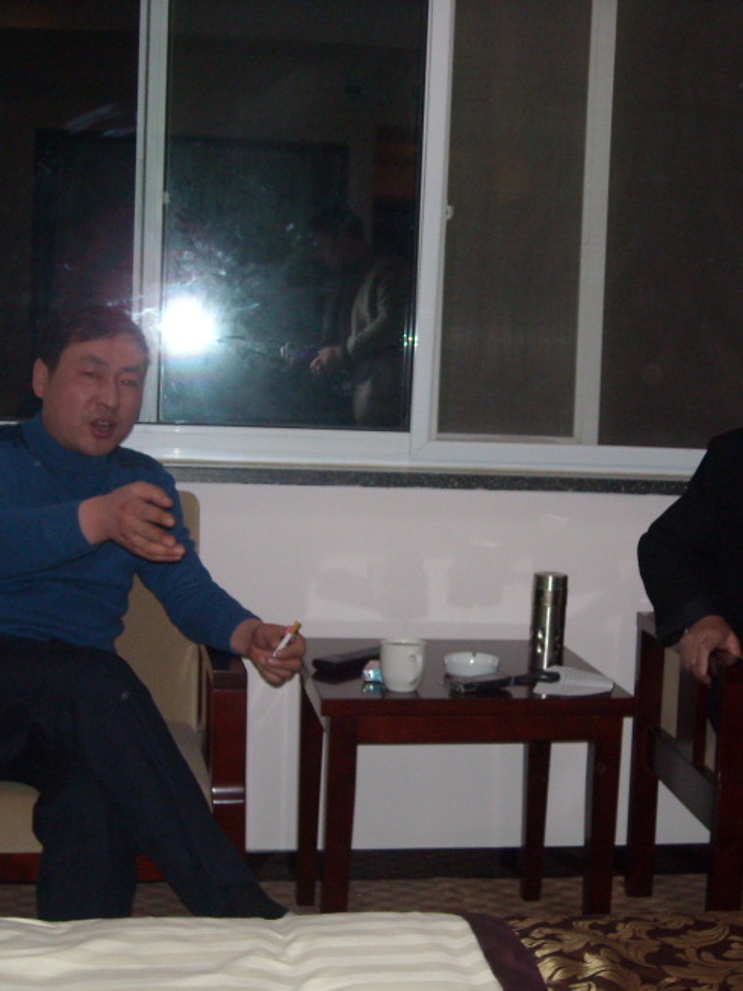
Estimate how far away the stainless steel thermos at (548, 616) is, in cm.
287.4
